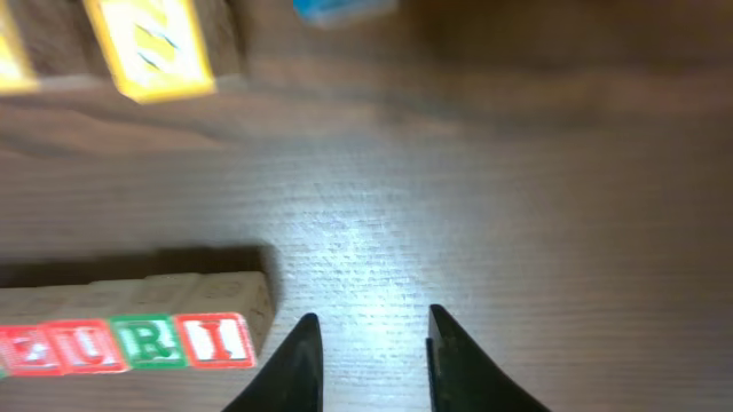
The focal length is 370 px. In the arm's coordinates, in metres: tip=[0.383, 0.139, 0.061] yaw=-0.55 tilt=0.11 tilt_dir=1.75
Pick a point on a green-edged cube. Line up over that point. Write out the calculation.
Green-edged cube: pixel (149, 341)
Where the gripper would land: (375, 228)
Offset right in the picture ≈ -0.094 m
Offset up in the picture ≈ -0.045 m
Picture right, in the arm's axes = (cos(yaw), sin(yaw)) = (cos(-0.55), sin(-0.55)) = (0.853, -0.523)
Picture up, in the arm's axes = (-sin(yaw), cos(yaw)) = (0.523, 0.853)
Move = offset right × picture right + offset up × picture up = -0.094 × (0.853, -0.523) + (-0.045) × (0.523, 0.853) = (-0.104, 0.011) m
Goal = tip + move = (0.383, 0.139) + (-0.104, 0.011) = (0.279, 0.150) m
Length of the move = √((-0.104)² + 0.011²) = 0.105 m
Lined up to begin with (within 0.02 m)? 0.105 ≥ 0.02, so no
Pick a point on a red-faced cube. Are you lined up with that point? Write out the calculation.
Red-faced cube: pixel (83, 339)
Where the gripper would land: (375, 228)
Offset right in the picture ≈ -0.125 m
Offset up in the picture ≈ -0.046 m
Picture right, in the arm's axes = (cos(yaw), sin(yaw)) = (cos(-0.55), sin(-0.55)) = (0.853, -0.523)
Picture up, in the arm's axes = (-sin(yaw), cos(yaw)) = (0.523, 0.853)
Move = offset right × picture right + offset up × picture up = -0.125 × (0.853, -0.523) + (-0.046) × (0.523, 0.853) = (-0.131, 0.026) m
Goal = tip + move = (0.383, 0.139) + (-0.131, 0.026) = (0.252, 0.165) m
Length of the move = √((-0.131)² + 0.026²) = 0.134 m
Lined up (within 0.02 m)? 0.134 ≥ 0.02, so no
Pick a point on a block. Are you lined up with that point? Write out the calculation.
Block: pixel (227, 307)
Where the gripper would land: (375, 228)
Offset right in the picture ≈ -0.060 m
Offset up in the picture ≈ -0.027 m
Picture right, in the arm's axes = (cos(yaw), sin(yaw)) = (cos(-0.55), sin(-0.55)) = (0.853, -0.523)
Picture up, in the arm's axes = (-sin(yaw), cos(yaw)) = (0.523, 0.853)
Move = offset right × picture right + offset up × picture up = -0.060 × (0.853, -0.523) + (-0.027) × (0.523, 0.853) = (-0.065, 0.008) m
Goal = tip + move = (0.383, 0.139) + (-0.065, 0.008) = (0.318, 0.147) m
Length of the move = √((-0.065)² + 0.008²) = 0.065 m
Lined up (within 0.02 m)? 0.065 ≥ 0.02, so no
